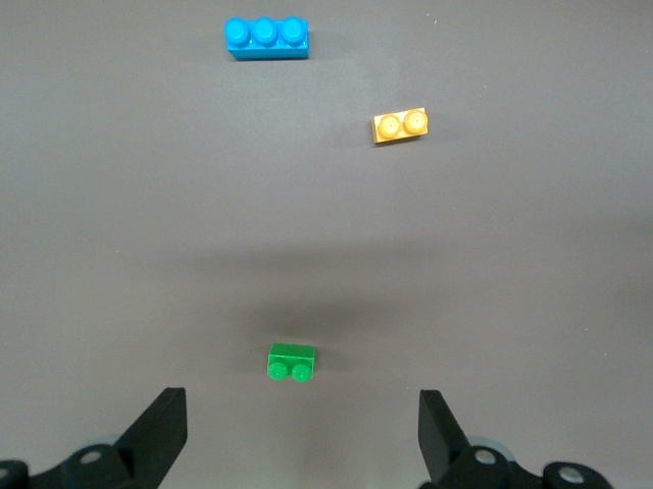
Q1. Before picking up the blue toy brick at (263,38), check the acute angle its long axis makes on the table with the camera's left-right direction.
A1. 1°

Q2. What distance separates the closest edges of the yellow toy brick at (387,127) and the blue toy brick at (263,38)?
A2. 10.7 centimeters

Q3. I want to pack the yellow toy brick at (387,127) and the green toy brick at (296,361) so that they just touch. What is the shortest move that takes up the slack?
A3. 29.5 centimeters

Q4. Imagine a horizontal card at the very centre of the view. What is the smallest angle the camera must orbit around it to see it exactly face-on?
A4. 12°

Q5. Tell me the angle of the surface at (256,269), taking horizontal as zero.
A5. 0°

